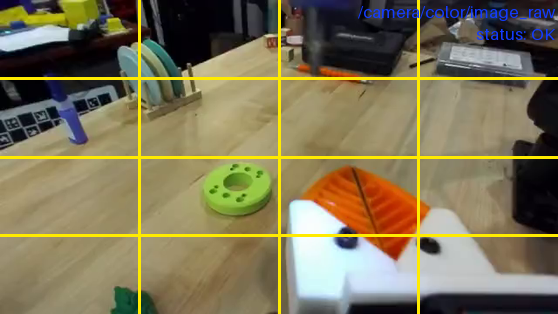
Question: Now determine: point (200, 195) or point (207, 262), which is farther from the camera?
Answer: Point (200, 195) is further.

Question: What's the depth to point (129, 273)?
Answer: Around 0.329 m.

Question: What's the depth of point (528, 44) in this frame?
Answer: The depth is 1.162 m.

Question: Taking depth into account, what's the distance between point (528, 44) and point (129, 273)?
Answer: Roughly 1.463 m in a straight line.

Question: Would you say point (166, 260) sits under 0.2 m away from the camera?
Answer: No

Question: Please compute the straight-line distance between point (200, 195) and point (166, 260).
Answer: Somewhere around 0.102 m.

